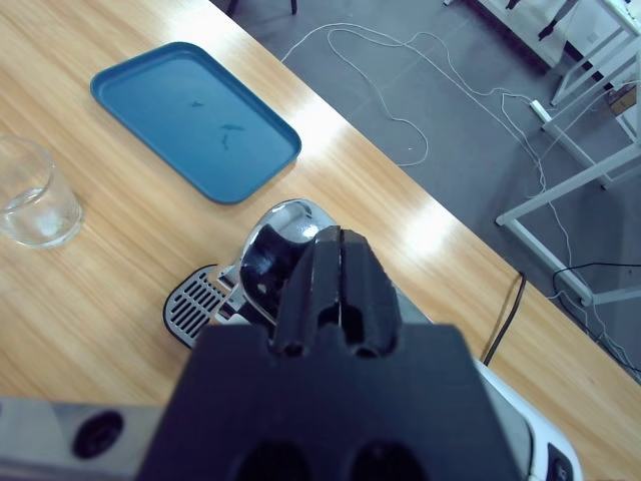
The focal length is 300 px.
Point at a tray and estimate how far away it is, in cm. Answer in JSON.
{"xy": [170, 94], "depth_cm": 39.4}
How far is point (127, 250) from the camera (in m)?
0.311
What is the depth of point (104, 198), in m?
0.321
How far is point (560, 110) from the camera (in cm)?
252.6
